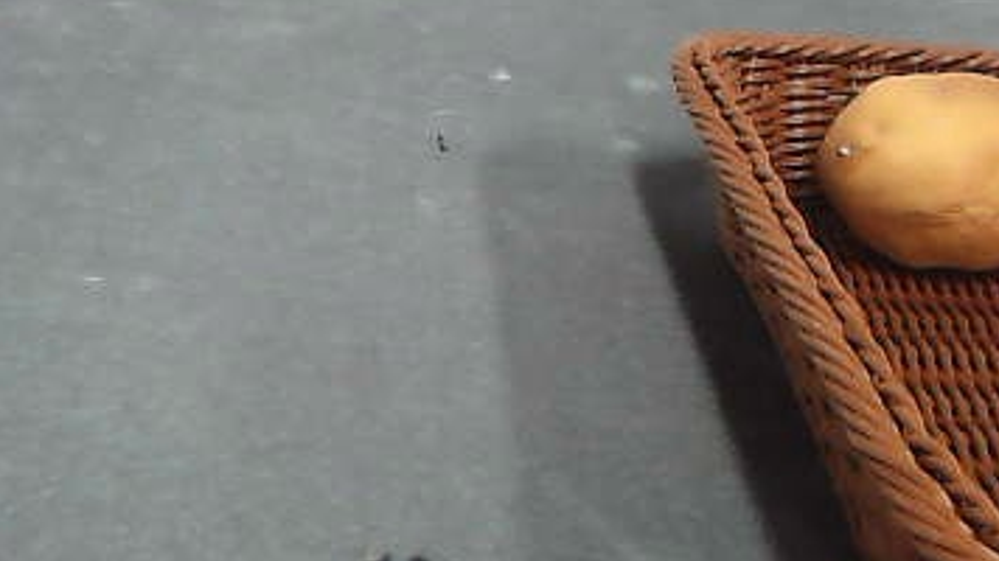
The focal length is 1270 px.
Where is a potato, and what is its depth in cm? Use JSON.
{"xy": [947, 166], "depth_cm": 38.4}
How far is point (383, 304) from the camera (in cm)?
39.6
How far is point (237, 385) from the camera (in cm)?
35.3
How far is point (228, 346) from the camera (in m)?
0.37
